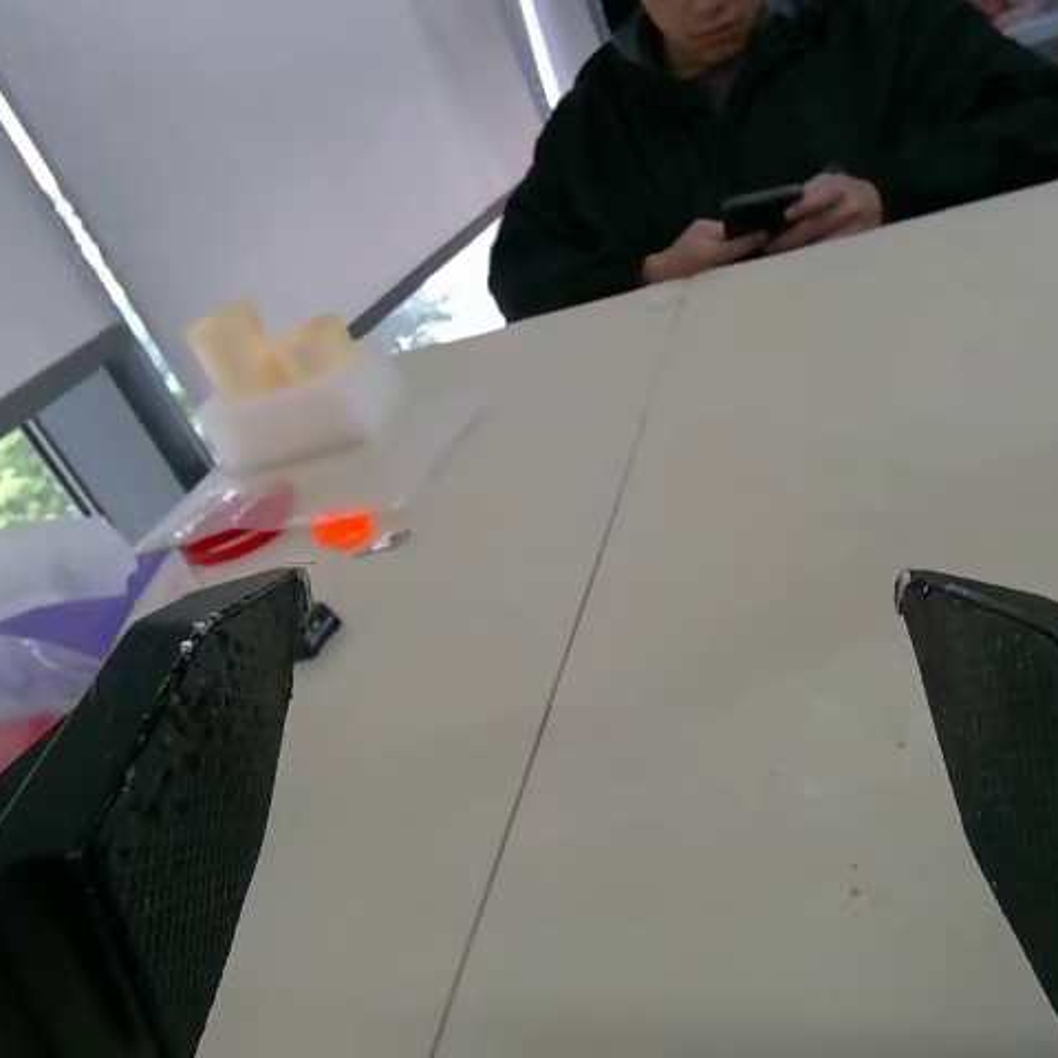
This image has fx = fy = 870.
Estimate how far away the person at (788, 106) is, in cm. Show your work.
Actual span ~ 53.1 cm
Edges: (525, 175), (1022, 46)
Apparent span = sqrt((1022 - 525)**2 + (175 - 46)**2) = 513 px
Depth = focal length * actual span / apparent span = 870 * 53.1 / 513 = 90.1 cm
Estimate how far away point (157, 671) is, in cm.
6.8
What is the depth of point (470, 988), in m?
0.240
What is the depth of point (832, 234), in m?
0.786
